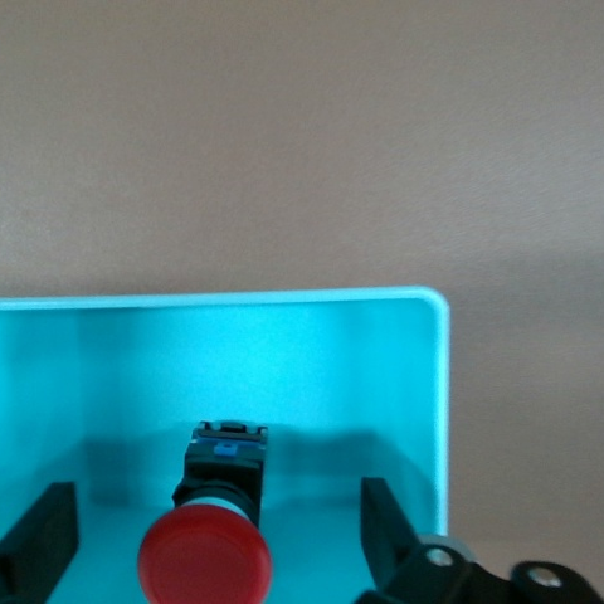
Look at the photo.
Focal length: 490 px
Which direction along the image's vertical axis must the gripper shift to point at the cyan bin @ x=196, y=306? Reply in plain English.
Shift up.

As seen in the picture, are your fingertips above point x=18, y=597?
Yes.

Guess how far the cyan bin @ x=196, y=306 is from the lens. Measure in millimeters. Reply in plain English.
Roughly 208 millimetres.

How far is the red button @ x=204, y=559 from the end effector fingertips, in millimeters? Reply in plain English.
Estimated at 31 millimetres.

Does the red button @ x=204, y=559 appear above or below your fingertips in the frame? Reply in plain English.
The red button @ x=204, y=559 appears below the fingertips in the frame.

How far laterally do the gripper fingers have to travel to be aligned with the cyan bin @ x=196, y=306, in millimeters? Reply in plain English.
Around 13 millimetres left.

